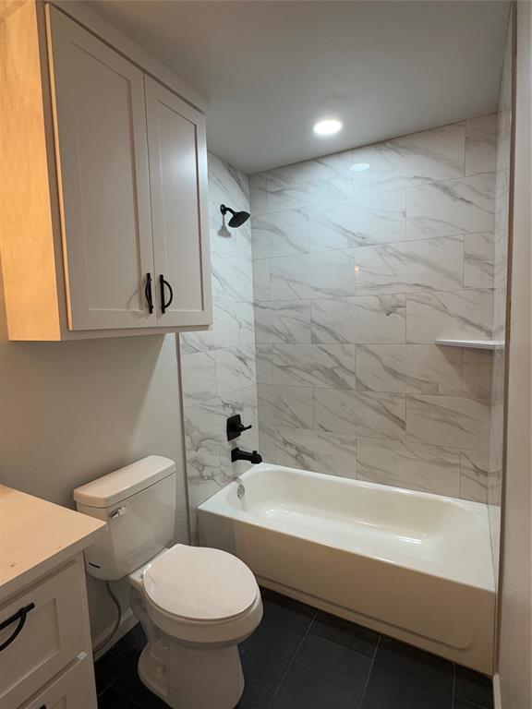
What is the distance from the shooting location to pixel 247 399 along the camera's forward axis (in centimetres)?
255

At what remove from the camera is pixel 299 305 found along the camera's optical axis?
2.44 metres

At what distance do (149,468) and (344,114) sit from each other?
6.28ft

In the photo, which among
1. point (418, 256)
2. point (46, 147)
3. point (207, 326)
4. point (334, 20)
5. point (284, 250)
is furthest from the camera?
point (284, 250)

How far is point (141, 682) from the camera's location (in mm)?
1463

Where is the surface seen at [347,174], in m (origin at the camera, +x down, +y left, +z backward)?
(-1.10, -0.50, -2.21)

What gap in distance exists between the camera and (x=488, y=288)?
1.91 metres

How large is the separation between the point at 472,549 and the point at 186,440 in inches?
58.7

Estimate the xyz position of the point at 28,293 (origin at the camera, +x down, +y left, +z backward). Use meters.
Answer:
(-0.20, 0.76, -1.17)

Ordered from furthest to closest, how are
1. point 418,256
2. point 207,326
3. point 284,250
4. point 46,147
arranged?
point 284,250 → point 418,256 → point 207,326 → point 46,147

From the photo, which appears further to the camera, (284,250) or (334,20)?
(284,250)

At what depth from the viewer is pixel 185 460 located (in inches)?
78.9

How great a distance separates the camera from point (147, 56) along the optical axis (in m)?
1.33

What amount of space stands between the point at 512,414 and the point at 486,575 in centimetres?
83

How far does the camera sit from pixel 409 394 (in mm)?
2156

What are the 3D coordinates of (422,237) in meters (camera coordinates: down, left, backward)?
(-0.66, -0.88, -2.04)

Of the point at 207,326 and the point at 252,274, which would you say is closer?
the point at 207,326

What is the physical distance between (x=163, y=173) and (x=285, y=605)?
209 centimetres

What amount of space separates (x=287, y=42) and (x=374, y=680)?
8.11ft

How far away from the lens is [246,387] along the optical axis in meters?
2.54

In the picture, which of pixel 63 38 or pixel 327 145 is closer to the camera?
pixel 63 38

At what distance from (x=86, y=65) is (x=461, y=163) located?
70.1 inches

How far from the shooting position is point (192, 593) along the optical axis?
1297mm
